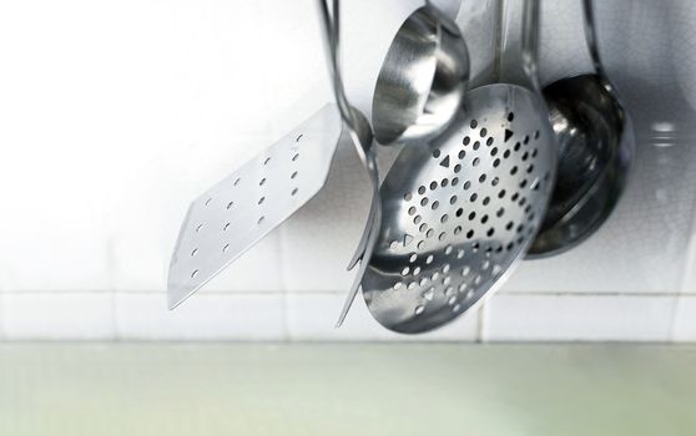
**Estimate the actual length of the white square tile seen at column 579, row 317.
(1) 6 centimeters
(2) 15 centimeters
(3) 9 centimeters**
3

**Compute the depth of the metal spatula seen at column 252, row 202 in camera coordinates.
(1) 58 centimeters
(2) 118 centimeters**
1

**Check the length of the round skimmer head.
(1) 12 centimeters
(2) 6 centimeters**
1

